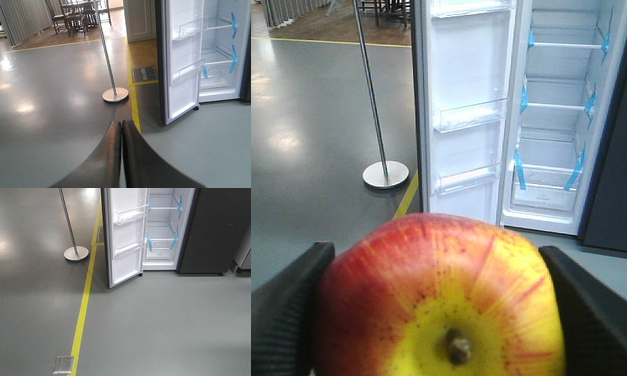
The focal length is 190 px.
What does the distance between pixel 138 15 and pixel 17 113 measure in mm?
2740

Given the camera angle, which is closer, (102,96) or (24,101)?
(102,96)

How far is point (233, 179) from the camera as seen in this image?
3.384 feet

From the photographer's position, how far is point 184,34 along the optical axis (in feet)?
3.768

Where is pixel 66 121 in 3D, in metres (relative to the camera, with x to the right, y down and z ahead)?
(-0.483, 0.316, 1.754)

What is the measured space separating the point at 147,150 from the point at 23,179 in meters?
1.437

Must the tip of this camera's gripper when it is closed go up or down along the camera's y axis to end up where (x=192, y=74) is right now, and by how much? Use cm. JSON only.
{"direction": "up", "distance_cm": 11.0}

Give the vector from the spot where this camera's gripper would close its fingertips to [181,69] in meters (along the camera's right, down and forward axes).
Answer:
(0.405, -0.139, 1.172)

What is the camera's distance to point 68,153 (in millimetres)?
1389

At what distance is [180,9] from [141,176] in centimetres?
121.8

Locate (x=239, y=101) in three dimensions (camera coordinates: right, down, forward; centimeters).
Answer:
(96.9, 13.1, 160.7)

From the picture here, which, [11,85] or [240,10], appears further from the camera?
[11,85]

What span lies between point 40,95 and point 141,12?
2440mm

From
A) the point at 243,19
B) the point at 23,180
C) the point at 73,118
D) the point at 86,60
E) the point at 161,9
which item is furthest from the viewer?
the point at 86,60

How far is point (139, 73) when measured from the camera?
2447mm

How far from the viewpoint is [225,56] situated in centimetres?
169.0

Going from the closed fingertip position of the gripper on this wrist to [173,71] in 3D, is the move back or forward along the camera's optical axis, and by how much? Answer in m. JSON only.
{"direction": "forward", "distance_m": 1.128}

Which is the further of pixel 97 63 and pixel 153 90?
pixel 97 63

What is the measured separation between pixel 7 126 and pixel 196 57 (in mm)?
1723

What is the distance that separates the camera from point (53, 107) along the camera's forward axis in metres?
2.007

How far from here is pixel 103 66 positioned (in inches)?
114.12

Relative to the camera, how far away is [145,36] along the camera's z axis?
12.773 ft

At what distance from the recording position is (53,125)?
5.669 feet

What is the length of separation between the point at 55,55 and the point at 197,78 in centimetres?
302.4

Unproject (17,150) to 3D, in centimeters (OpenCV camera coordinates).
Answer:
(-78.0, 49.2, 150.0)

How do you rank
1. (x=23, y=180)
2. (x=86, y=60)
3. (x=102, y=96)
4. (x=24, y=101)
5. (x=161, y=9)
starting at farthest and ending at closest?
(x=86, y=60) > (x=24, y=101) > (x=102, y=96) > (x=23, y=180) > (x=161, y=9)

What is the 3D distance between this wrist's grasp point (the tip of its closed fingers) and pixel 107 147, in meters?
0.036
